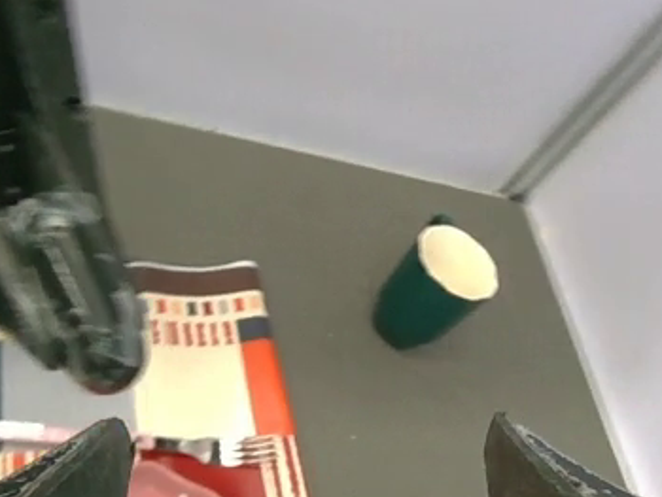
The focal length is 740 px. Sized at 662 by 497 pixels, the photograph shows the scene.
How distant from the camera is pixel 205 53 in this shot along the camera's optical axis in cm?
79.9

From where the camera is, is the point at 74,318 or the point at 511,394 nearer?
the point at 74,318

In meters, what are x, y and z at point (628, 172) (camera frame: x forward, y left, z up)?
(0.894, -0.354, 0.088)

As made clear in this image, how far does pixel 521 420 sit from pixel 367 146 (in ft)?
1.268

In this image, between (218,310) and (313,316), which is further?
(313,316)

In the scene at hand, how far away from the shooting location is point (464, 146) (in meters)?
0.970

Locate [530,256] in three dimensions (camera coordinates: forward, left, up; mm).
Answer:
(944, -253, -11)

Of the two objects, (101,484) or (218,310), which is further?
(218,310)

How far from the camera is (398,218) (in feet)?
2.843

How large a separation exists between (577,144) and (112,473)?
36.61 inches

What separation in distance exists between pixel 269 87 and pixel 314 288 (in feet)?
0.811

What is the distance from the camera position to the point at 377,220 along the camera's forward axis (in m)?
0.848

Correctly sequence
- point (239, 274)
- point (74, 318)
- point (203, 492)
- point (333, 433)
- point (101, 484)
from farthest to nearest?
1. point (239, 274)
2. point (333, 433)
3. point (203, 492)
4. point (74, 318)
5. point (101, 484)

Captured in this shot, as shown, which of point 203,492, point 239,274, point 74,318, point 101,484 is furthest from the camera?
point 239,274

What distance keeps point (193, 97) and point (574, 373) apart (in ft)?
1.739

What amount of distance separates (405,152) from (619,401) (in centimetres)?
39.9

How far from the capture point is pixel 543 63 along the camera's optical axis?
2.903ft

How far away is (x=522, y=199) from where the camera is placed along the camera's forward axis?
103.7 cm

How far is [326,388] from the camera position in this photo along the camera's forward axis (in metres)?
0.669

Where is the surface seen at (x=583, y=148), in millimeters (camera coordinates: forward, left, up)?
(966, -322, 126)

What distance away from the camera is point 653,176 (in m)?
0.861

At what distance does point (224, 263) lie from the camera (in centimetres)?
70.6

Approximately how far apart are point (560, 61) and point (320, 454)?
1.791 feet
